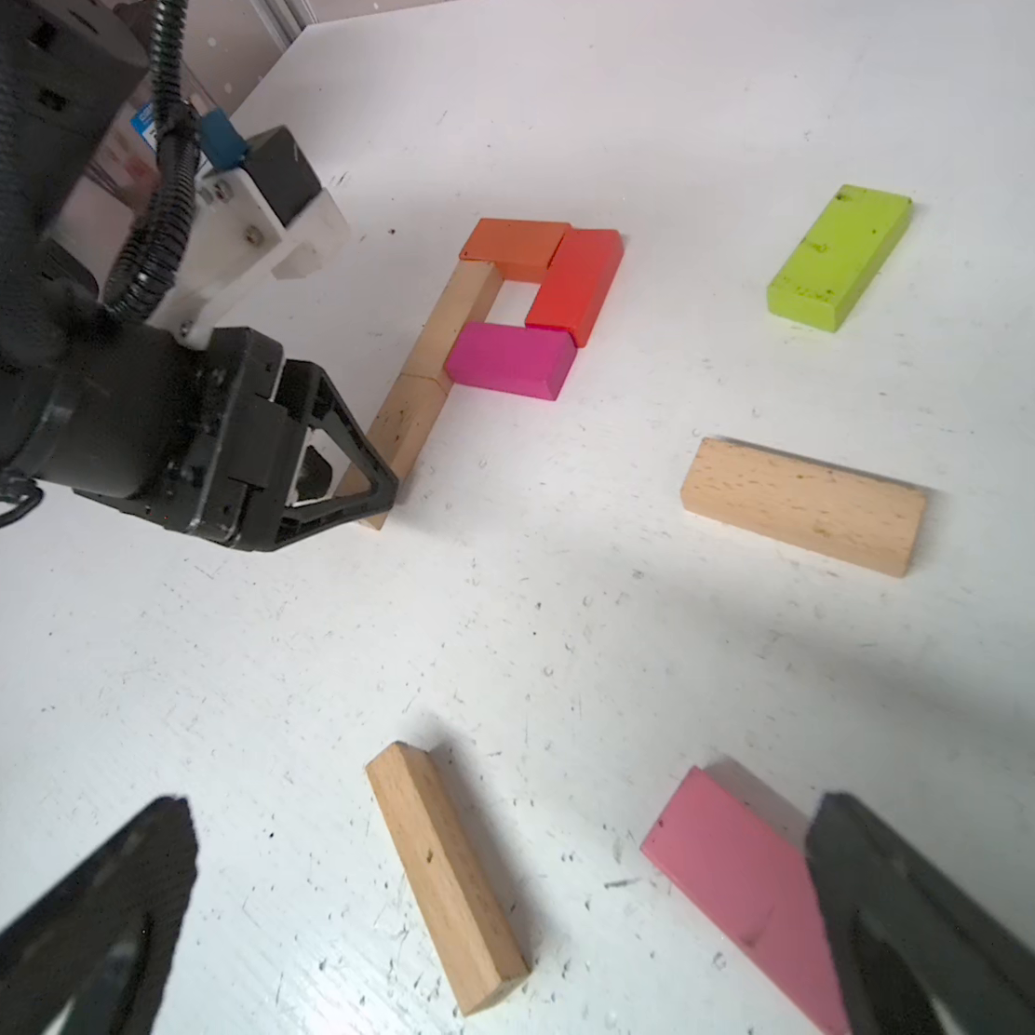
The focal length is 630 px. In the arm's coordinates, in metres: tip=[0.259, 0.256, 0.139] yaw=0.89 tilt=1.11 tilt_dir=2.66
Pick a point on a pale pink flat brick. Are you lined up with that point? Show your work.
Pale pink flat brick: pixel (727, 866)
Where the gripper would land if it went straight down: (664, 885)
Gap right in the picture ~ 0.020 m
Gap up in the picture ~ 0.004 m
Picture right, in the arm's axes = (cos(yaw), sin(yaw)) = (cos(0.89), sin(0.89)) = (0.629, 0.777)
Picture up, in the arm's axes = (-sin(yaw), cos(yaw)) = (-0.777, 0.629)
Move = gap right * picture right + gap up * picture up = 0.020 * (0.629, 0.777) + 0.004 * (-0.777, 0.629) = (0.009, 0.018) m
New position = tip + move = (0.259, 0.256) + (0.009, 0.018) = (0.268, 0.274) m
Distance to move = sqrt(0.009**2 + 0.018**2) = 0.02012 m
Lined up (within 0.02 m)? 0.02012 >= 0.02, so no
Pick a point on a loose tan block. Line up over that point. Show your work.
Loose tan block: pixel (444, 875)
Where the gripper would land if it went straight down: (664, 885)
Gap right in the picture ~ -0.064 m
Gap up in the picture ~ 0.002 m
Picture right, in the arm's axes = (cos(yaw), sin(yaw)) = (cos(0.89), sin(0.89)) = (0.629, 0.777)
Picture up, in the arm's axes = (-sin(yaw), cos(yaw)) = (-0.777, 0.629)
Move = gap right * picture right + gap up * picture up = -0.064 * (0.629, 0.777) + 0.002 * (-0.777, 0.629) = (-0.042, -0.048) m
New position = tip + move = (0.259, 0.256) + (-0.042, -0.048) = (0.217, 0.208) m
Distance to move = sqrt((-0.042)**2 + (-0.048)**2) = 0.064 m
Lined up before the move (within 0.02 m)? 0.064 >= 0.02, so no
